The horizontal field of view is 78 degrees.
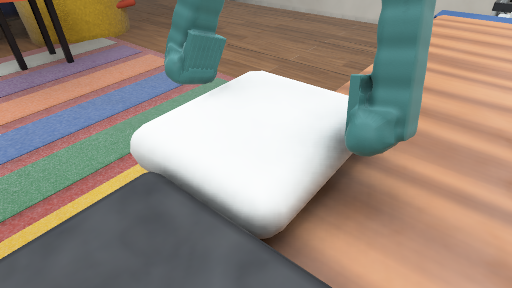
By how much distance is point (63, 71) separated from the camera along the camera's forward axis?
2.270m

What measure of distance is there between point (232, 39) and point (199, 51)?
2.760 metres

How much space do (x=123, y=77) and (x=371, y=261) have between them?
2267 mm

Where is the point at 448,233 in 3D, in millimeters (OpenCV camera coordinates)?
(110, 51, 182)

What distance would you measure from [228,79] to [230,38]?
949 mm

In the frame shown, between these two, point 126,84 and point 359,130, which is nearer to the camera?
point 359,130

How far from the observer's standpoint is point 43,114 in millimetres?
1782

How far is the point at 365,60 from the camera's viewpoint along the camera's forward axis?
2.387m

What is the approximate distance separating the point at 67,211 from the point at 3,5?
2548 millimetres

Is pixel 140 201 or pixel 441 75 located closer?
pixel 140 201

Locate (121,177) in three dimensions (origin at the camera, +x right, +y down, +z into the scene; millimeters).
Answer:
(-554, 138, 1316)

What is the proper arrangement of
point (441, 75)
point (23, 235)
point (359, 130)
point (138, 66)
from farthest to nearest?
point (138, 66), point (23, 235), point (441, 75), point (359, 130)

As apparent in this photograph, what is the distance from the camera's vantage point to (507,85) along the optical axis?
33.4 centimetres

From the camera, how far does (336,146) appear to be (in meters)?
0.204

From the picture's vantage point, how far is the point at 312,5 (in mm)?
3521

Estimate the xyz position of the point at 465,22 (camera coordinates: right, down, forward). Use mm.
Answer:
(346, -201, 528)

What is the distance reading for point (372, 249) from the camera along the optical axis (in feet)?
0.572

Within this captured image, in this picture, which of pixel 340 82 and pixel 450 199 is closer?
pixel 450 199

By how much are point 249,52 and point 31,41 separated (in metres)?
2.072

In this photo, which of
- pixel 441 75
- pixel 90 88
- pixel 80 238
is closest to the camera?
pixel 80 238

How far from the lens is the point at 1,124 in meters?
1.687

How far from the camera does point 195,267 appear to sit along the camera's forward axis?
13.6 centimetres

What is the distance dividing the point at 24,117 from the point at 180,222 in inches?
80.05
